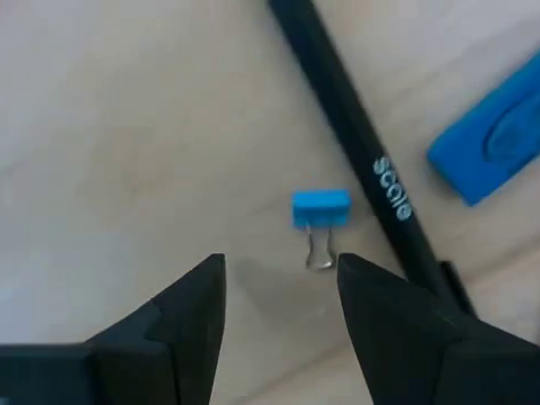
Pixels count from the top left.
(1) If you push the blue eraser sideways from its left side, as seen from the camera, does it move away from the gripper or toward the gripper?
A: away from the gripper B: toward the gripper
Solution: A: away from the gripper
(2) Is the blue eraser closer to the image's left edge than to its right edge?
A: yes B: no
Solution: B: no
